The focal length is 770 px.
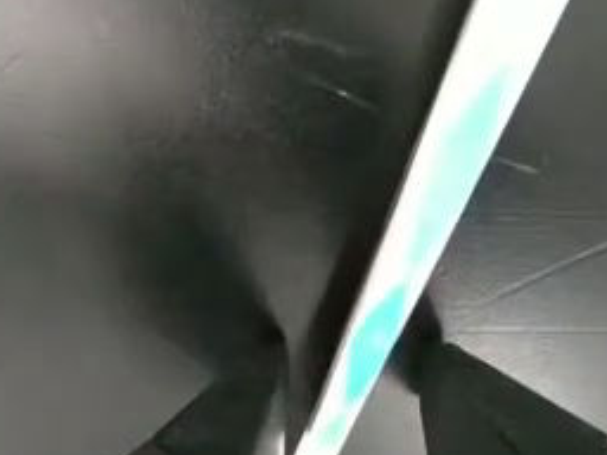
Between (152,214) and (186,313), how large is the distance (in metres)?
0.015

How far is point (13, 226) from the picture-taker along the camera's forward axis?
0.319ft

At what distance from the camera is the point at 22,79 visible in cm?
9.1

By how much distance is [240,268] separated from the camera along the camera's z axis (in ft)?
0.333

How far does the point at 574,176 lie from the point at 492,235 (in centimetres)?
1.3

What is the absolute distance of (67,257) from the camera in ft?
0.326

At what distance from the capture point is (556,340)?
11.1cm

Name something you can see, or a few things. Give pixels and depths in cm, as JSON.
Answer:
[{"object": "teal tint", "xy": [425, 233], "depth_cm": 10.2}]

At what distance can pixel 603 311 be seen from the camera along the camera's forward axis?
0.110m

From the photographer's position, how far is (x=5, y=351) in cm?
10.4

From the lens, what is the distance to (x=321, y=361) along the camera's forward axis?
108 millimetres

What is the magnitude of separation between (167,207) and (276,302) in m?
0.019

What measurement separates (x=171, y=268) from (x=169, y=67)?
26 millimetres

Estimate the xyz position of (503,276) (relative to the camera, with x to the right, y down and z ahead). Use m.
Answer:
(0.027, 0.007, 0.106)

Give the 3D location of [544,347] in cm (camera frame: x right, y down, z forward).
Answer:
(3.5, 1.7, 11.1)

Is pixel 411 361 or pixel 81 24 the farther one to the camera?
pixel 411 361
